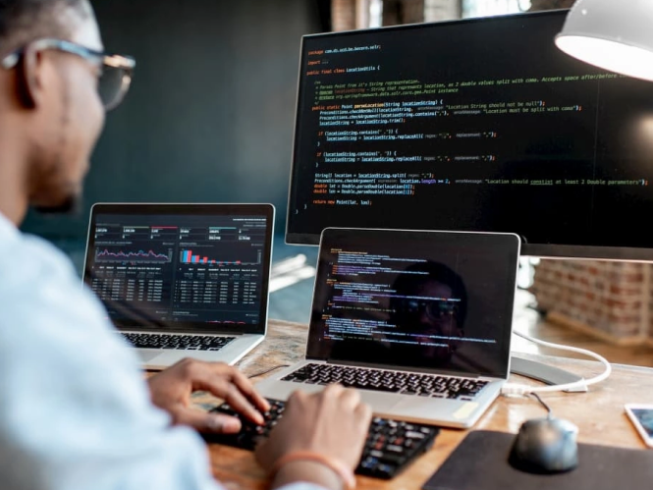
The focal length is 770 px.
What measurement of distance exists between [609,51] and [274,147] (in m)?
7.62

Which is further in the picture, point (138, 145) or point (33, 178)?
point (138, 145)

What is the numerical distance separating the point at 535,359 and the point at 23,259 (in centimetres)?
105

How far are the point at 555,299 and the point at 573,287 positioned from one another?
0.23 metres

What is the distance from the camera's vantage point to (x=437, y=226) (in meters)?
1.37

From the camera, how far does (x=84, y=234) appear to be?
8.35 meters

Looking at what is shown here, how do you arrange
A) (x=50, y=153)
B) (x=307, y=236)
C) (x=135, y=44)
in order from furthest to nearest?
(x=135, y=44), (x=307, y=236), (x=50, y=153)

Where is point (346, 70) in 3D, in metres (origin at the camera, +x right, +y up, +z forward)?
(0.04, 0.33, 1.45)

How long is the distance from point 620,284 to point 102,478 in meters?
3.96

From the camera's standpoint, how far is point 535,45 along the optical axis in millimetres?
1295

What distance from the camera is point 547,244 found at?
128 cm

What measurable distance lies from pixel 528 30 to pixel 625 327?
3.17m

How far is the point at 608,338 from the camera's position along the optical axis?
417cm

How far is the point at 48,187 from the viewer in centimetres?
73

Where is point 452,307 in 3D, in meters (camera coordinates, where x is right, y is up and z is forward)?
(0.20, -0.10, 1.22)

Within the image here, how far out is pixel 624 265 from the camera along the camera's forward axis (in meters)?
4.02

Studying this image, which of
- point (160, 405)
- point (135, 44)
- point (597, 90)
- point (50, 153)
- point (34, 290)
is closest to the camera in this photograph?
point (34, 290)

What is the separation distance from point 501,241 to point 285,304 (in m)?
4.18

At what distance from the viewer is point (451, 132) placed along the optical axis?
1.35m

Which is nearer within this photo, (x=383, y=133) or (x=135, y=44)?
(x=383, y=133)

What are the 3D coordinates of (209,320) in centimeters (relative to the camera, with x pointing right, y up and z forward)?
(-23, -15, 152)

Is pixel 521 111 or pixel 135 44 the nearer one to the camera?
pixel 521 111

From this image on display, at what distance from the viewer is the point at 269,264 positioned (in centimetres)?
149
